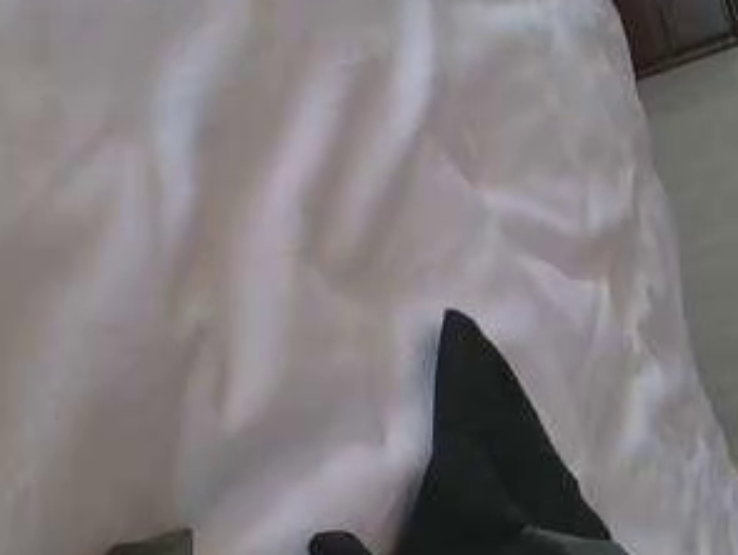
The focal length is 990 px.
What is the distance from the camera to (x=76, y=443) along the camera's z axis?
0.174 meters

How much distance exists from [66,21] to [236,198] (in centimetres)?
6.8

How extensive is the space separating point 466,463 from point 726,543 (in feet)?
3.637

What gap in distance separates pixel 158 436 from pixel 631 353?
66.7 centimetres

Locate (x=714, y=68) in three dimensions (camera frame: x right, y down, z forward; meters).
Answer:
(1.128, -0.680, 3.343)

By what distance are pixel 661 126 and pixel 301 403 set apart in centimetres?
338.0

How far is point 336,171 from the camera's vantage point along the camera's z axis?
31.5cm

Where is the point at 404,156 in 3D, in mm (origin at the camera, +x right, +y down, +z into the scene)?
(13, -45, 373)

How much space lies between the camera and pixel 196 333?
0.217 meters

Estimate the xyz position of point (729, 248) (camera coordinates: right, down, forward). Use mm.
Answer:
(1243, -94, 3500)

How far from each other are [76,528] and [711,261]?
3580 mm

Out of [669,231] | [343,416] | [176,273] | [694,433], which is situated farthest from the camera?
[669,231]

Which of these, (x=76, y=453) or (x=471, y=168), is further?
(x=471, y=168)

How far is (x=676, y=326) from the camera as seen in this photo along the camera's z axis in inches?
50.53

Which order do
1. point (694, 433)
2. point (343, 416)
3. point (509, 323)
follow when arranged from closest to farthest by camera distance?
point (343, 416) < point (509, 323) < point (694, 433)

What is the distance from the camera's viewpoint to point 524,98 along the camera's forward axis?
0.661 meters

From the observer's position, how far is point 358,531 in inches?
10.59

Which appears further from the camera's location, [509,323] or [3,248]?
[509,323]

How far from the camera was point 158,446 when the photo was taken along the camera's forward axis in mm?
197

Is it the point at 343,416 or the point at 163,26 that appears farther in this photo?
the point at 343,416

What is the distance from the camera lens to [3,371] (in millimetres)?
160

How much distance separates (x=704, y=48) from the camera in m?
2.910

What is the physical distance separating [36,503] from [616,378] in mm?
572
